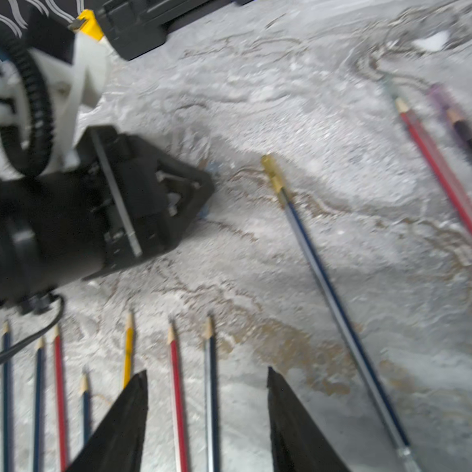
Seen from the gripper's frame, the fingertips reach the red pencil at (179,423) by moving 1 inch to the left, 4 inches down and 2 inches forward.
